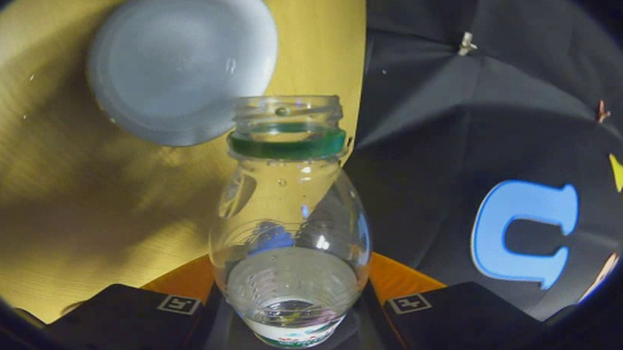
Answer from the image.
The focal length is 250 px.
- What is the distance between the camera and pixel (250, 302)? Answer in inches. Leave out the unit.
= 3.3
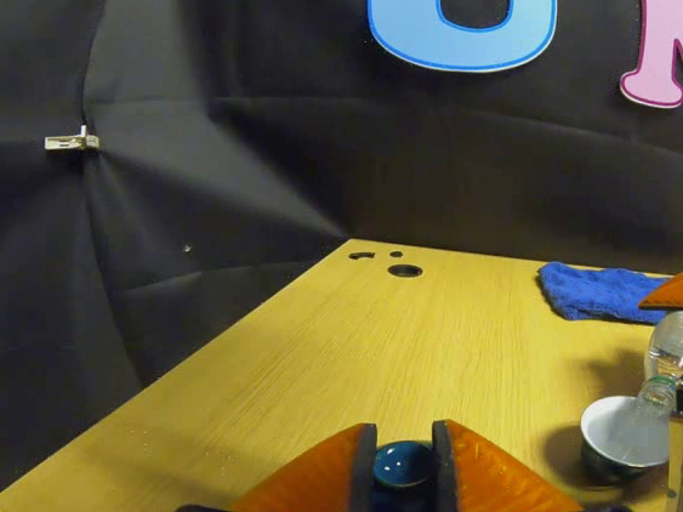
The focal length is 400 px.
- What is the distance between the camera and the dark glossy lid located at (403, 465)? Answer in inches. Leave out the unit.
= 4.5
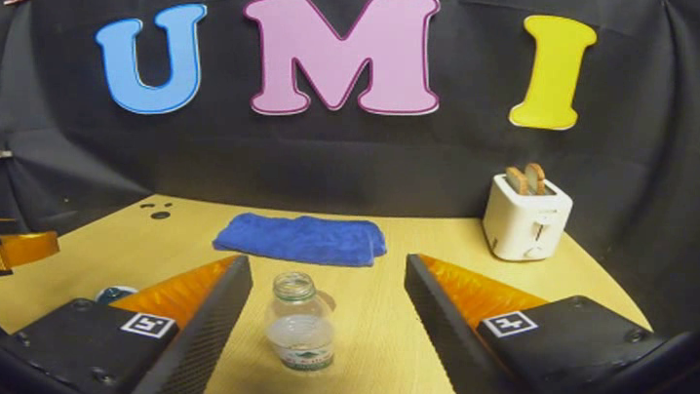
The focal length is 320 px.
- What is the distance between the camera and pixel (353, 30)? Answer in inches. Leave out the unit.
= 21.4
